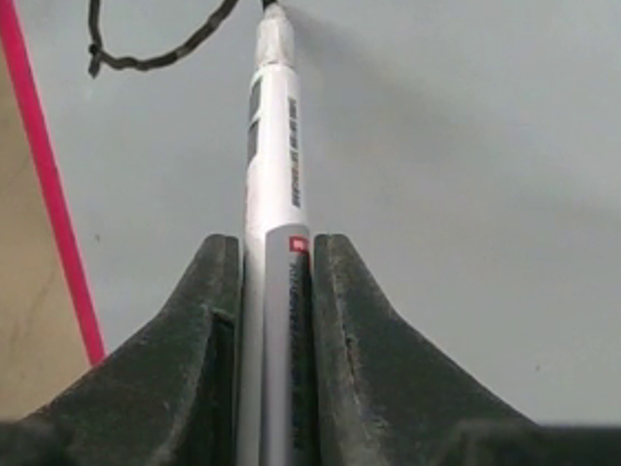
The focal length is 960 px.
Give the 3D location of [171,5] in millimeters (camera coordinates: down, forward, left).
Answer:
(-53, 218, 32)

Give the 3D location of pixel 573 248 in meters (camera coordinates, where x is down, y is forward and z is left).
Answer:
(0.004, 0.247, -0.067)

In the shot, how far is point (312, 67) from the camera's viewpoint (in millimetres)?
224

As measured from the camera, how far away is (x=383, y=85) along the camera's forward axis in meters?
0.22

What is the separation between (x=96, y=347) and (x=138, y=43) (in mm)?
110

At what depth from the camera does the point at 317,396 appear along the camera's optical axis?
0.374 feet

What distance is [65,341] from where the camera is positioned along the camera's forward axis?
392mm

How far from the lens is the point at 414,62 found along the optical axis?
0.22m

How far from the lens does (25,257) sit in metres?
0.40

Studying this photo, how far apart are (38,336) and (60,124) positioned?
0.17 metres

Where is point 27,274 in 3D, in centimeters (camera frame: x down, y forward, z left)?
(1.7, 40.1, 11.8)

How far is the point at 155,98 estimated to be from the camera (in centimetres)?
23.6

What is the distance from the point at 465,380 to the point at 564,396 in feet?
0.66

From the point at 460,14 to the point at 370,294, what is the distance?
0.11 meters

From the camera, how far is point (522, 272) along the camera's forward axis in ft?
0.84

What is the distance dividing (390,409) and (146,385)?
22 millimetres

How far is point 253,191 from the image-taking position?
15.9 cm

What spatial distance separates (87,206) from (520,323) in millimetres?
123
